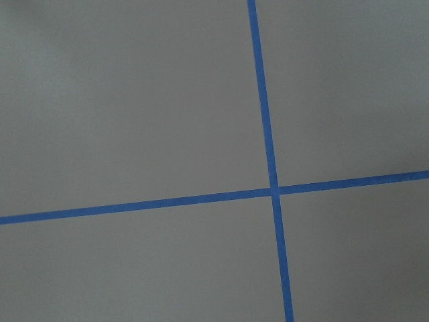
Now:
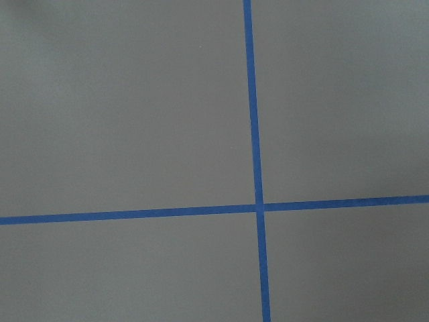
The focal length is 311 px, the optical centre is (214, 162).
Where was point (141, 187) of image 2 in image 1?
[150, 177]
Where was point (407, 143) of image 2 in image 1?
[425, 115]
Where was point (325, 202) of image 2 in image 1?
[342, 181]
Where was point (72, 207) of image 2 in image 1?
[79, 202]
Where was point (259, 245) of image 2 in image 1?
[276, 230]
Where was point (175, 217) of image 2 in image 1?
[188, 205]
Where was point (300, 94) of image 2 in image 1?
[311, 70]
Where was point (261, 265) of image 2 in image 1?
[280, 250]
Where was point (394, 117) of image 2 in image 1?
[410, 89]
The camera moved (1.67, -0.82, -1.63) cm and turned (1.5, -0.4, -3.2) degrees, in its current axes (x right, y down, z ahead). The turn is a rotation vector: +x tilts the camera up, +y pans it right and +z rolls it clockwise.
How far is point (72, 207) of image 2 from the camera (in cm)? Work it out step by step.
Same point in image 1: (79, 202)
Lens distortion: small
Corrected for the turn = (79, 202) rotated by (-1.5, 0.4, 3.2) degrees = (79, 203)
Shift in x = 79 - 72 = 7 px, too small to triangulate
Estimated depth ≈ 40.9 cm
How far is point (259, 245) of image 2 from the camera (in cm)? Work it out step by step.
Same point in image 1: (276, 230)
Lens distortion: small
Corrected for the turn = (276, 230) rotated by (-1.5, 0.4, 3.2) degrees = (275, 242)
Shift in x = 275 - 259 = 16 px
Pixels from centre = 275 - 214 = 61 px
Depth = (focal length × move right - pixels from centre × move ahead) / shift = (311 × 1.67 - 61 × (-1.63)) / 16 = (519.37 - (-99.43)) / 16 = 618.8 / 16 = 38.7 cm
